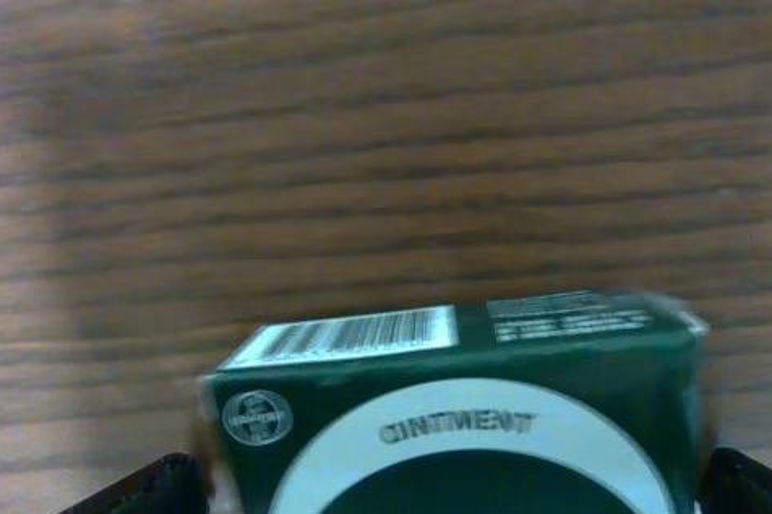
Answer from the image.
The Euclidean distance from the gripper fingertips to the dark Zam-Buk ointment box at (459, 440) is 35 mm.
